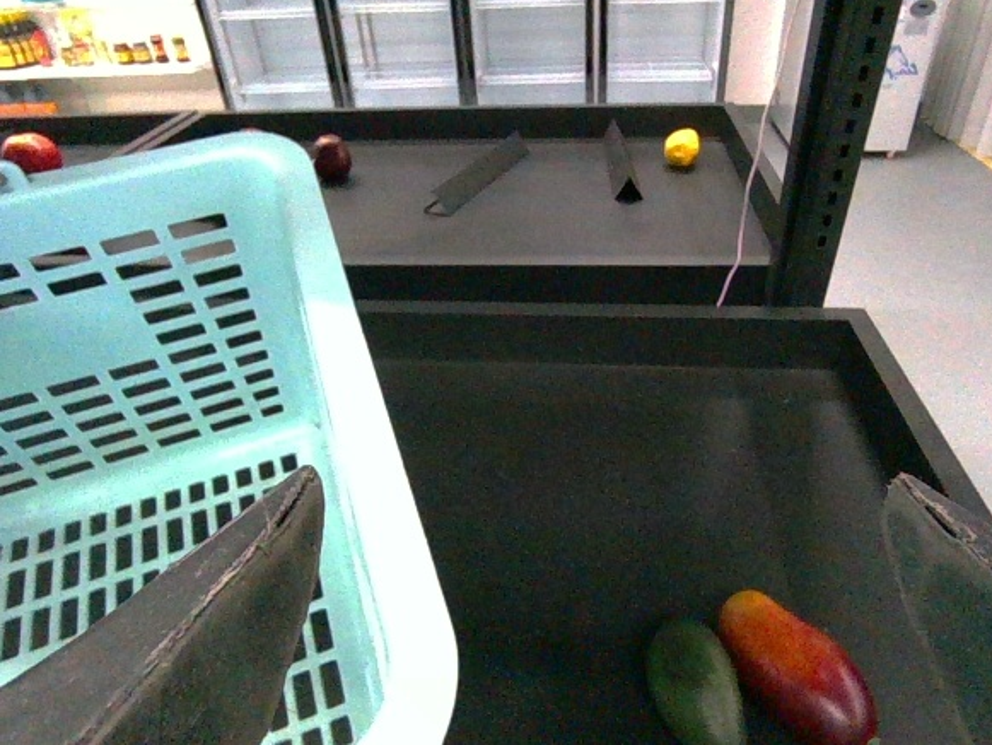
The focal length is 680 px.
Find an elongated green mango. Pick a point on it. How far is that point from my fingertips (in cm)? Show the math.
Where the fingertips would meet: pixel (599, 495), depth ≈ 10.0 cm
Elongated green mango: pixel (697, 691), depth ≈ 44.1 cm
Ahead = object depth - fingertip depth = 44.1 - 10.0 = 34.1 cm
Right of the fingertips ≈ 9.1 cm
Down from the fingertips ≈ 20.5 cm
Total distance = sqrt(ahead^2 + right^2 + down^2) = sqrt(34.1^2 + 9.1^2 + 20.5^2) = 40.8 cm
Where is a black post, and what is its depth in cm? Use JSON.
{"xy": [837, 113], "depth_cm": 68.0}
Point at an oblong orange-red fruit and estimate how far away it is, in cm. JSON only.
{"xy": [796, 672], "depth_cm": 45.0}
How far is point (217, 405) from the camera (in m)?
0.395
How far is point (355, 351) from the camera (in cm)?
22.1
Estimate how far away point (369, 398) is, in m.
0.208
